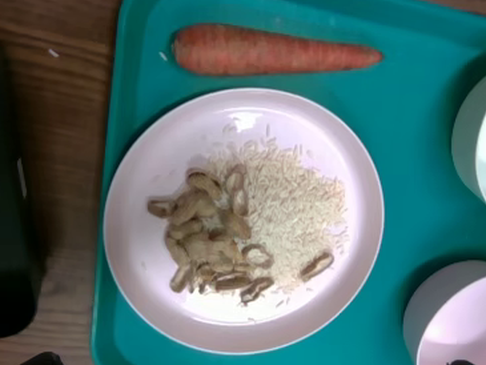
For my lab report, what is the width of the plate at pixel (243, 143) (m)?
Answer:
It measures about 0.186 m.
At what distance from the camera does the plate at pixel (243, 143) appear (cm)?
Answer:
28.0 cm.
